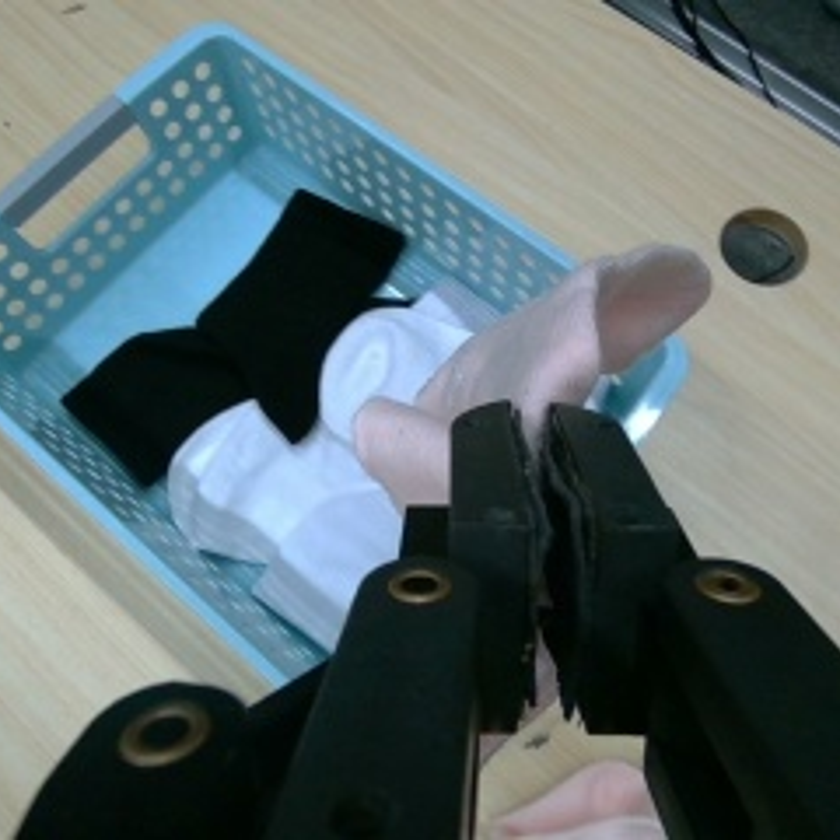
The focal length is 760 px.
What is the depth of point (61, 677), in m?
0.363
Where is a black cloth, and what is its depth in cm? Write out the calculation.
Location: (183, 372)
Opposite edges: (126, 464), (396, 231)
Apparent size = sqrt((396 - 126)^2 + (464 - 231)^2) = 357 px
Real size: about 18.6 cm
Depth = focal length * real size / apparent size = 760 * 18.6 / 357 = 39.6 cm
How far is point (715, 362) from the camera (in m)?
0.405
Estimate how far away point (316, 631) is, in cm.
35.3
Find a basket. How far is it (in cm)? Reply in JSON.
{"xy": [15, 306], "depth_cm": 38.1}
